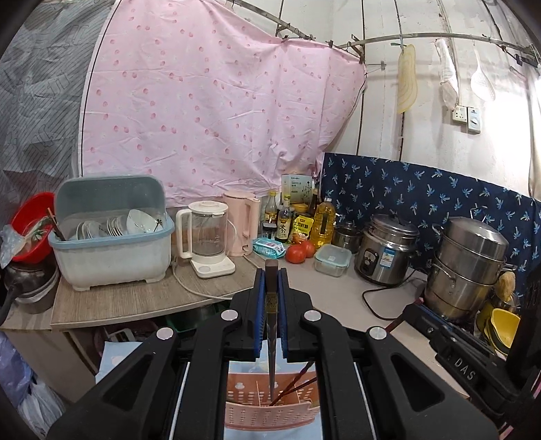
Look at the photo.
Estimate the camera's range to the spot at x=320, y=82. In mm, please. Reply in plain English. Answer: It's about 961 millimetres away.
Estimate the camera's range to the steel rice cooker at x=386, y=252. In mm, please. Reply in plain English. Answer: It's about 724 millimetres away.
Estimate the camera's range to the pink electric kettle at x=240, y=223. In mm, please. Reply in plain English. Answer: It's about 799 millimetres away.
Estimate the camera's range to the grey-blue plastic dish bin at x=113, y=257. In mm, please. Reply in plain English. Answer: It's about 450 millimetres away.
Estimate the camera's range to the spot at x=318, y=306. In mm, please. Reply in plain English. Answer: It's about 634 millimetres away.
Estimate the camera's range to the spot at x=146, y=314. In mm, please. Reply in plain English. Answer: It's about 446 millimetres away.
